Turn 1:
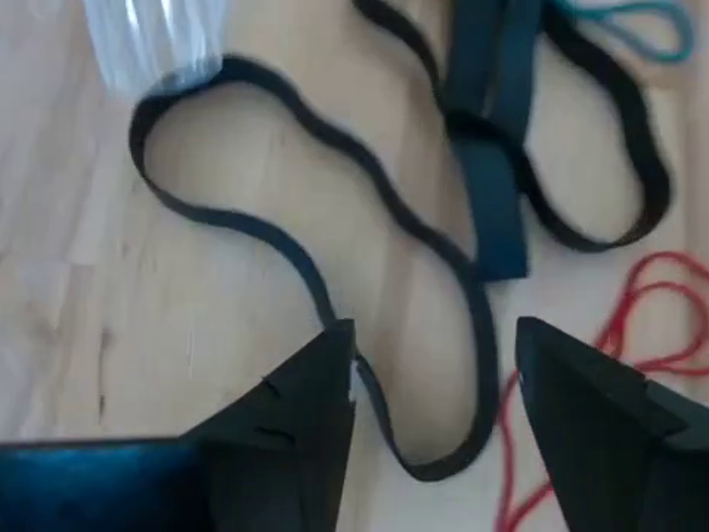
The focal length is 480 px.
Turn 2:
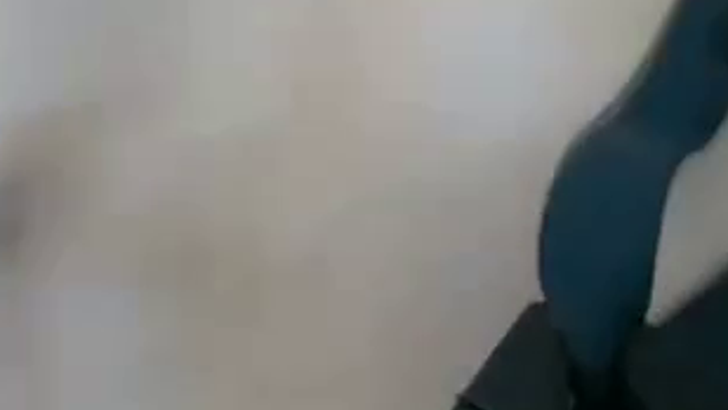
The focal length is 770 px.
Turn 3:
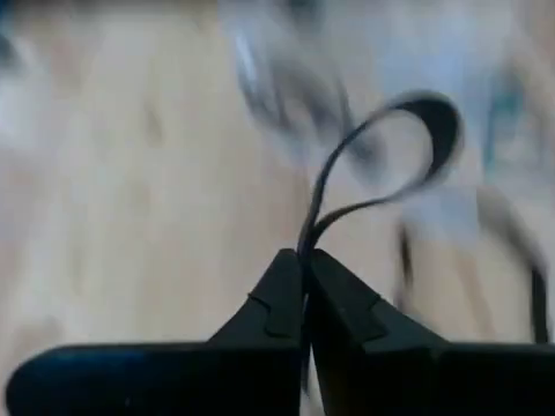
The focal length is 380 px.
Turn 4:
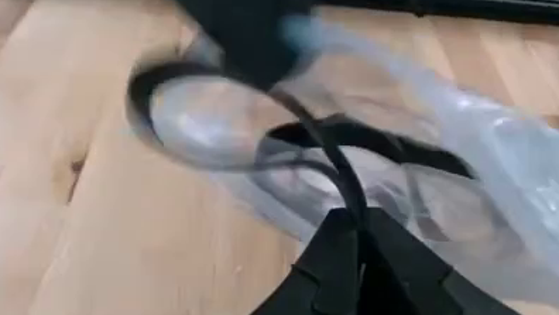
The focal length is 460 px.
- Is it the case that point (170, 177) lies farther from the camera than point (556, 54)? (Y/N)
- N
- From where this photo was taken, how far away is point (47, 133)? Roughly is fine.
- 30 centimeters
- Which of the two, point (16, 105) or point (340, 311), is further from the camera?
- point (16, 105)
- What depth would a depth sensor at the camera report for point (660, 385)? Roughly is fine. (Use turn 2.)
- 8 centimeters
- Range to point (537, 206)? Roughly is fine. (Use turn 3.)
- 29 centimeters
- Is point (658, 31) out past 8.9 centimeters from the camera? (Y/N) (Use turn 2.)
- Y
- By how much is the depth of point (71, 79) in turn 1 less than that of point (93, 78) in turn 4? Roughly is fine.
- 18 centimeters
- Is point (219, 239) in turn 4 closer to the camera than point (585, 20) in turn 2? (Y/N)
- N
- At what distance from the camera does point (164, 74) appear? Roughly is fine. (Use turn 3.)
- 38 centimeters
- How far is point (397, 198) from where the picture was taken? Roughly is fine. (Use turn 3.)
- 29 centimeters
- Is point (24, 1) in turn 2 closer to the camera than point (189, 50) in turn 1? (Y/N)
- Y
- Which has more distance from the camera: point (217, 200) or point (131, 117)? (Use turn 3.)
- point (131, 117)
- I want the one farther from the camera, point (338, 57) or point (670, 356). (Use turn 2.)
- point (338, 57)
